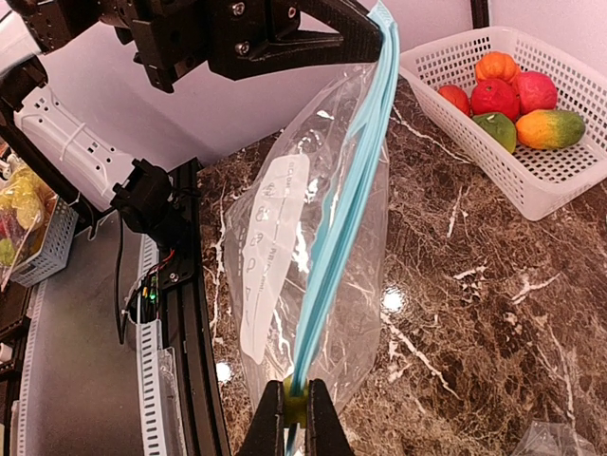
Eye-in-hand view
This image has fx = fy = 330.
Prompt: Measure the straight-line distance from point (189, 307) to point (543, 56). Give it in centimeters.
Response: 67.5 cm

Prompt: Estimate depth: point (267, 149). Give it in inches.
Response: 23.3 in

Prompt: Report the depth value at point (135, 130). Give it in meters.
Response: 0.590 m

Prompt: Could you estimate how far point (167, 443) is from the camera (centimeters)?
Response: 31.6 cm

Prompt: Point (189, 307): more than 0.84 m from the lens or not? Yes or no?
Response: No

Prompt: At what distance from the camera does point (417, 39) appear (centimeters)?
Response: 58.8 cm

